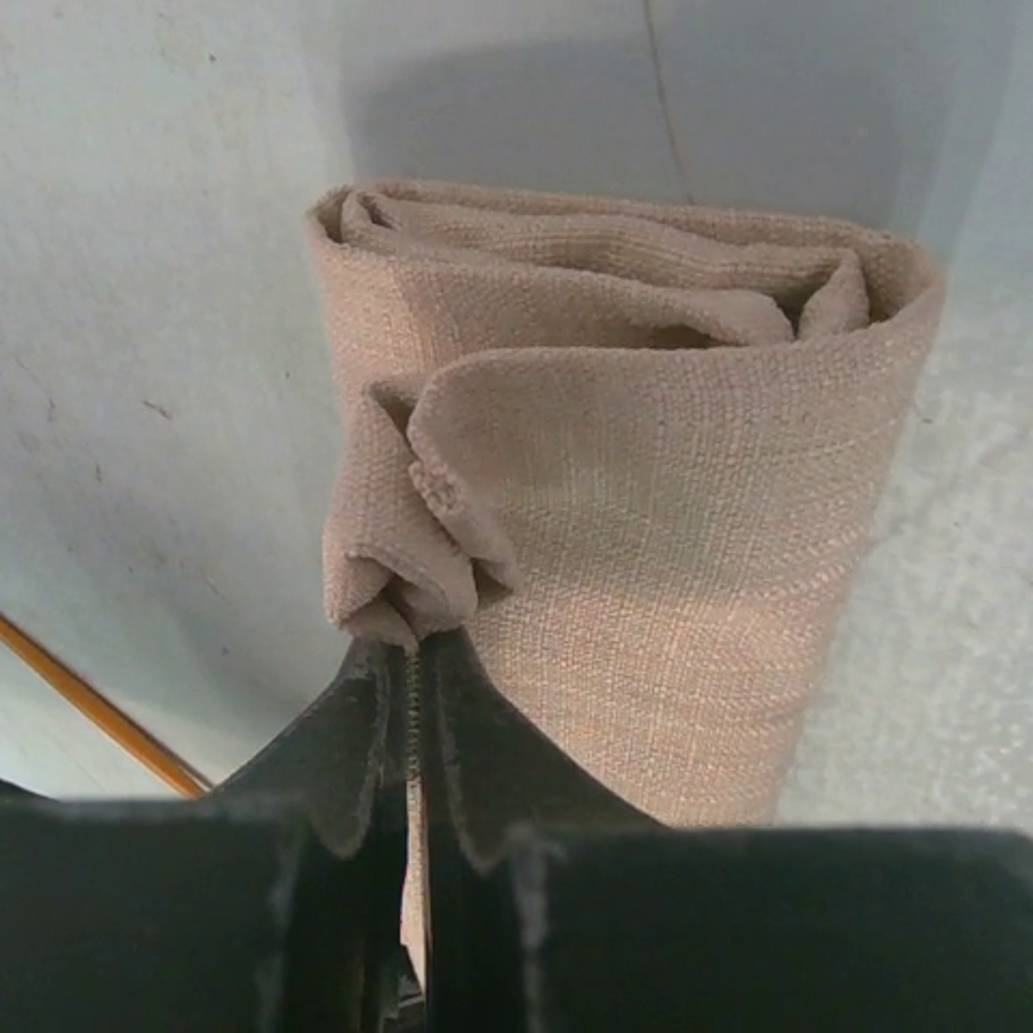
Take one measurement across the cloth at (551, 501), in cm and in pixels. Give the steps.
True span ≈ 7.2 cm
Endpoints: (339, 480), (861, 532)
Span in pixels = √((861 - 339)² + (532 - 480)²) = 525 px
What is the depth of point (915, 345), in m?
0.108
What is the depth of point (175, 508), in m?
0.225
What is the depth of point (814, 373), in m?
0.107
